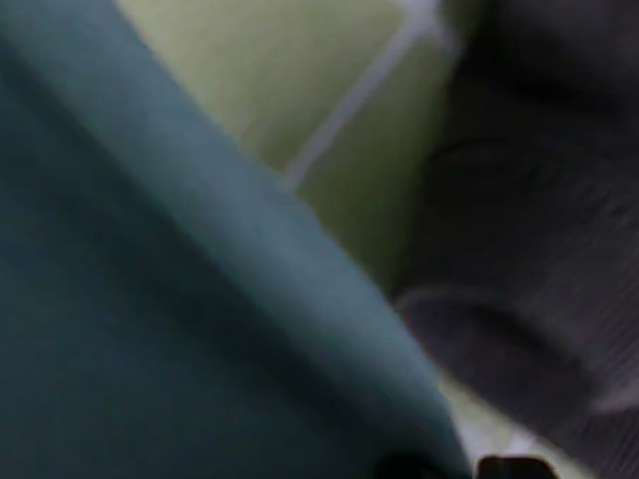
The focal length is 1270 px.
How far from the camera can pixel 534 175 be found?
0.494ft

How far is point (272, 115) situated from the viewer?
164 millimetres

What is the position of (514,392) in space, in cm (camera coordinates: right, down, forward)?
(2.4, 1.9, 15.4)

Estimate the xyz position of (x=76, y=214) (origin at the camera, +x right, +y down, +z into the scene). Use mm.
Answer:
(-27, -3, 143)

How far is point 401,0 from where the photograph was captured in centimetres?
16.9

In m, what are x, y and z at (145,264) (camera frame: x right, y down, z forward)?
(-0.019, 0.003, 0.143)

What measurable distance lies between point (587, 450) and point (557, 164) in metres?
0.04

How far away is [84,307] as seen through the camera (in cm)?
14.3

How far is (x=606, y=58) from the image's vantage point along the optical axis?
15.4 cm

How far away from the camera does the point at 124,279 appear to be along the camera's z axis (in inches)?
5.67

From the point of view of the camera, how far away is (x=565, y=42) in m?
0.16

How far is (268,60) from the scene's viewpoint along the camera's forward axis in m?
0.16

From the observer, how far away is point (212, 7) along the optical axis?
163mm
